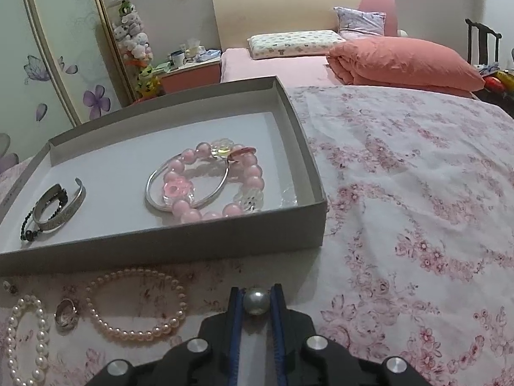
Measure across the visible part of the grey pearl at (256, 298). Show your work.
Actual size ≈ 1.3 cm
Edges: (256, 288), (256, 316)
Apparent size = 316 − 288 = 28 px
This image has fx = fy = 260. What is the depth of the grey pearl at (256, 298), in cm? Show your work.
Depth = focal length × actual size ÷ apparent size = 260 × 1.3 ÷ 28 = 12.1 cm
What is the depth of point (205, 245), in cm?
13.2
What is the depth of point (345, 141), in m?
0.205
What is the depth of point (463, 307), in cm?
10.4
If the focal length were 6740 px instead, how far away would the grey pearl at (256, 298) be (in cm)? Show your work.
Depth = focal length × actual size ÷ apparent size = 6740 × 1.3 ÷ 28 = 312.9 cm
